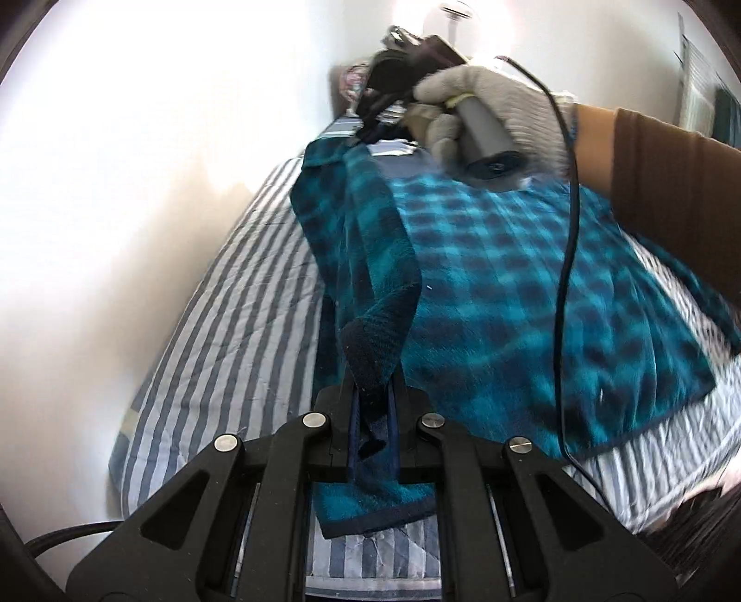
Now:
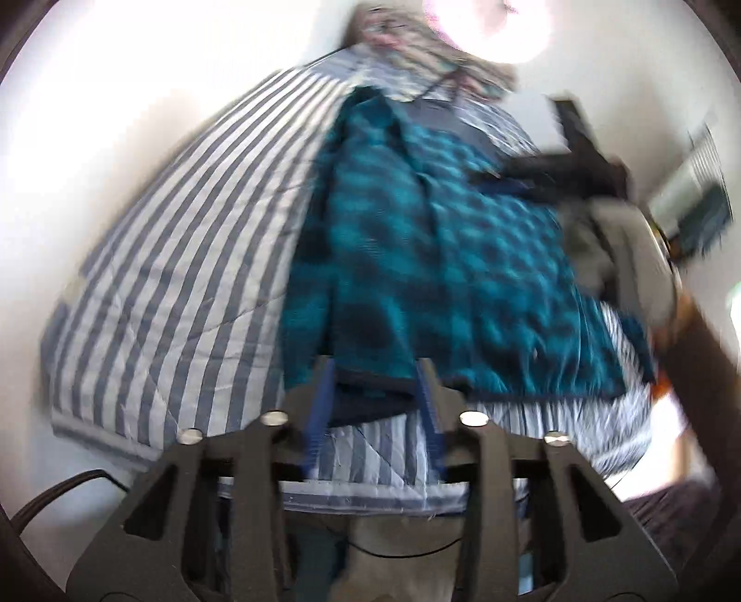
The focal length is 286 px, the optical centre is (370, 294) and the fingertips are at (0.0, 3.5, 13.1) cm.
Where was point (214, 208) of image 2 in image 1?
[236, 334]
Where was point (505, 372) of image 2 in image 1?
[566, 430]
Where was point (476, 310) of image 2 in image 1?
[523, 373]
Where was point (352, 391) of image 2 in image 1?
[390, 500]
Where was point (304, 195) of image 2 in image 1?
[317, 301]
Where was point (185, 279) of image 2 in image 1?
[221, 410]
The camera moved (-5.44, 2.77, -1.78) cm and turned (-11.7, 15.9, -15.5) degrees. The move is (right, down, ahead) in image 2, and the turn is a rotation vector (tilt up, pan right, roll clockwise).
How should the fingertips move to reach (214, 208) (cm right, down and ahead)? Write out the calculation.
Match in image 1: (236, 334)
Lens distortion: too large to triangulate
Depth by eye: about 23.7 cm
Right of the camera: about -15.1 cm
Down from the camera: about -8.3 cm
From the fingertips = (right, down, depth) - fingertips = (-15.1, -8.3, 23.7) - (0.0, 3.5, 13.1) = (-15.1, -11.8, 10.6) cm
Would closing now pinch that exact spot? no
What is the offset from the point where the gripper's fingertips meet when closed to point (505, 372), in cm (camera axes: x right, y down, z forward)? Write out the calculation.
Match in image 1: (566, 430)
Lens distortion: too large to triangulate
Depth by eye: about 24.2 cm
Right of the camera: about 12.7 cm
Down from the camera: about 7.4 cm
From the fingertips = (right, down, depth) - fingertips = (12.7, 7.4, 24.2) - (0.0, 3.5, 13.1) = (12.7, 3.9, 11.1) cm
Would closing now pinch that exact spot? no
